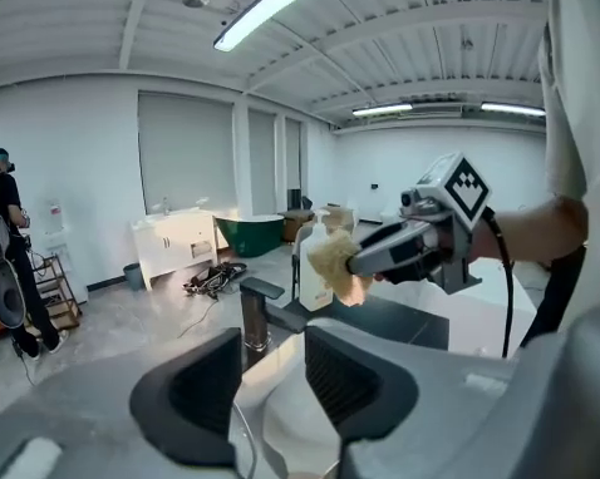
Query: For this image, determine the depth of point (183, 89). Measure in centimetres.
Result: 187.9 cm, roughly.
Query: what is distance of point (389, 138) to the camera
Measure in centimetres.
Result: Around 401.5 cm.
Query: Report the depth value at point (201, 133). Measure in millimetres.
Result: Estimated at 2324 mm.
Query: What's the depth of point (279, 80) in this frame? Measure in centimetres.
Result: 241.7 cm or so.
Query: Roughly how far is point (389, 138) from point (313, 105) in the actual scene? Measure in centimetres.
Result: Looks like 195.0 cm.
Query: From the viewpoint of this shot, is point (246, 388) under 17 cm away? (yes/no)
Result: No
